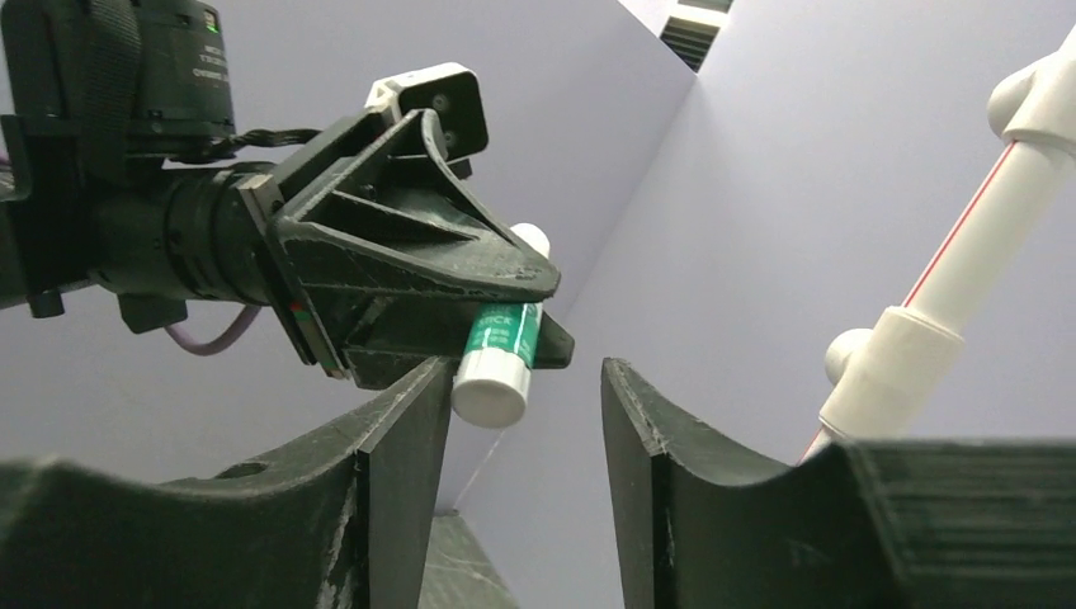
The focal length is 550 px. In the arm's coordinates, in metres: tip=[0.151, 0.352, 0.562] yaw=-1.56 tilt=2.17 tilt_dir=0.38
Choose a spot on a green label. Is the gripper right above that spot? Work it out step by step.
Green label: pixel (505, 324)
Where the gripper would land: (526, 371)
Gap right in the image ~ -0.011 m
Gap up in the image ~ 0.004 m
Image right, in the arm's axes = (cos(yaw), sin(yaw)) = (cos(-1.56), sin(-1.56)) = (0.011, -1.000)
Image up, in the arm's axes = (-sin(yaw), cos(yaw)) = (1.000, 0.011)
Move = gap right * image right + gap up * image up = -0.011 * (0.011, -1.000) + 0.004 * (1.000, 0.011) = (0.004, 0.011) m
New position = tip + move = (0.151, 0.352) + (0.004, 0.011) = (0.155, 0.363) m
Distance to move = sqrt(0.004**2 + 0.011**2) = 0.012 m
Lined up (within 0.02 m)? 0.012 < 0.02, so yes
